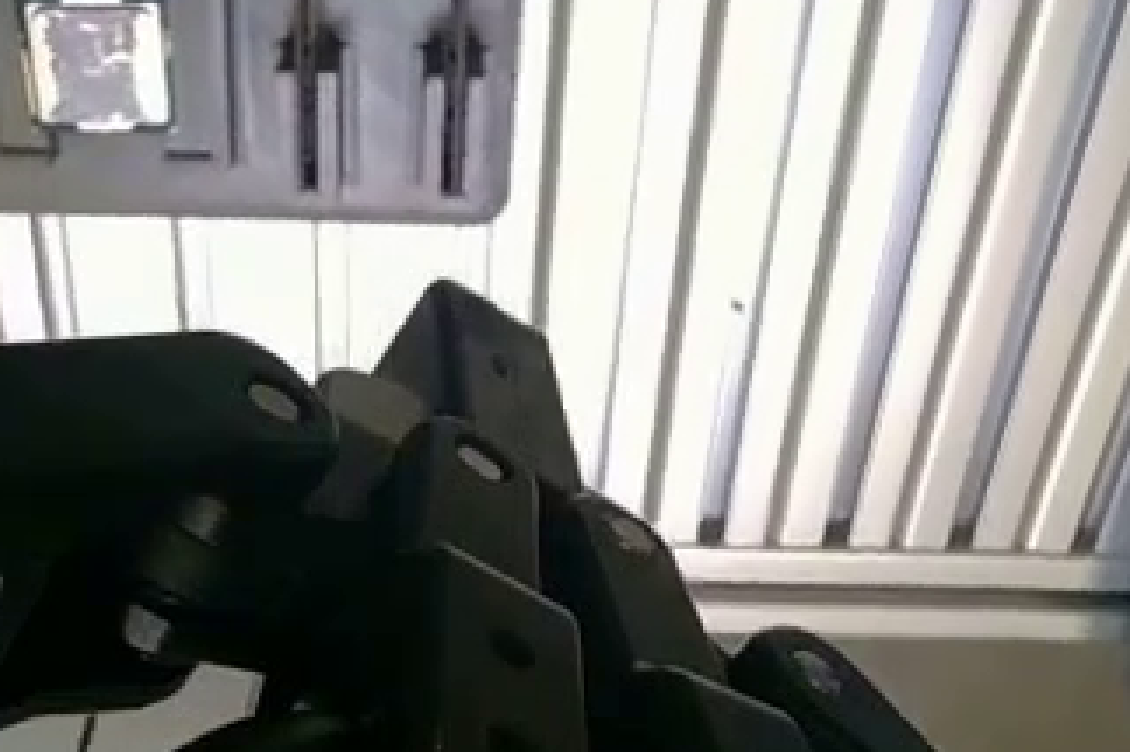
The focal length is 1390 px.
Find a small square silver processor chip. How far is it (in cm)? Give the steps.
Location: (92, 40)
Endpoints: (26, 61), (166, 61)
Size in pixels = 166 - 26 = 140 px
Actual size ≈ 3.5 cm
Depth = focal length × actual size / size in pixels = 1390 × 3.5 / 140 = 34.8 cm
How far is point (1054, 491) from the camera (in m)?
0.425
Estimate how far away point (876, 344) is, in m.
0.403
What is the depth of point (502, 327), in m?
0.156
